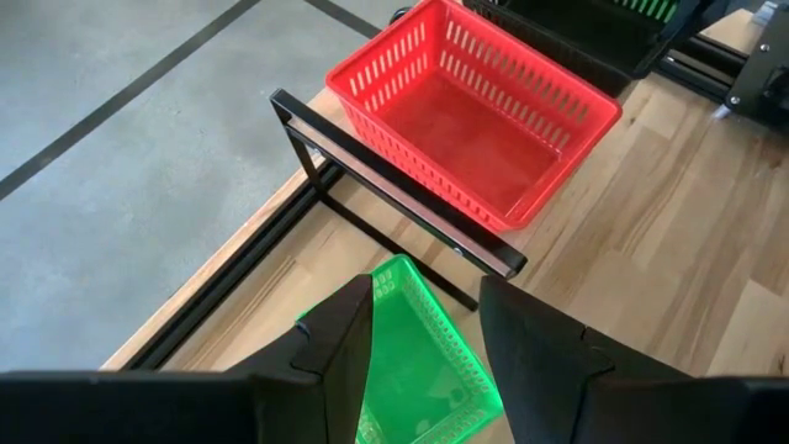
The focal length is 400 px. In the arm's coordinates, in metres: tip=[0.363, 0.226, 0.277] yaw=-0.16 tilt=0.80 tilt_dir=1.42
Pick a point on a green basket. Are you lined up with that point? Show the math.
Green basket: at (432, 394)
Where the gripper would land if it went straight down: (413, 381)
Offset right in the image ≈ 0.017 m
Offset up in the image ≈ -0.010 m
Image right, in the arm's axes = (cos(yaw), sin(yaw)) = (cos(-0.16), sin(-0.16)) = (0.987, -0.159)
Image up, in the arm's axes = (-sin(yaw), cos(yaw)) = (0.159, 0.987)
Move = offset right · image right + offset up · image up = 0.017 · (0.987, -0.159) + (-0.010) · (0.159, 0.987) = (0.015, -0.013) m
New position = tip + move = (0.363, 0.226) + (0.015, -0.013) = (0.378, 0.213) m
Length of the move = √(0.015² + (-0.013)²) = 0.01985 m
Lined up (within 0.02 m)? 0.01985 < 0.02, so yes
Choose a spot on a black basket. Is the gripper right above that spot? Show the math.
Black basket: at (607, 37)
Where the gripper would land if it went straight down: (413, 381)
Offset right in the image ≈ 0.167 m
Offset up in the image ≈ 0.259 m
Image right, in the arm's axes = (cos(yaw), sin(yaw)) = (cos(-0.16), sin(-0.16)) = (0.987, -0.159)
Image up, in the arm's axes = (-sin(yaw), cos(yaw)) = (0.159, 0.987)
Move = offset right · image right + offset up · image up = 0.167 · (0.987, -0.159) + 0.259 · (0.159, 0.987) = (0.206, 0.229) m
New position = tip + move = (0.363, 0.226) + (0.206, 0.229) = (0.569, 0.455) m
Length of the move = √(0.206² + 0.229²) = 0.308 m
Lined up (within 0.02 m)? 0.308 ≥ 0.02, so no
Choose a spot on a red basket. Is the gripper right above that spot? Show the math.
Red basket: at (466, 109)
Where the gripper would land if it went straight down: (413, 381)
Offset right in the image ≈ 0.049 m
Offset up in the image ≈ 0.213 m
Image right, in the arm's axes = (cos(yaw), sin(yaw)) = (cos(-0.16), sin(-0.16)) = (0.987, -0.159)
Image up, in the arm's axes = (-sin(yaw), cos(yaw)) = (0.159, 0.987)
Move = offset right · image right + offset up · image up = 0.049 · (0.987, -0.159) + 0.213 · (0.159, 0.987) = (0.082, 0.202) m
New position = tip + move = (0.363, 0.226) + (0.082, 0.202) = (0.445, 0.428) m
Length of the move = √(0.082² + 0.202²) = 0.218 m
Lined up (within 0.02 m)? 0.218 ≥ 0.02, so no
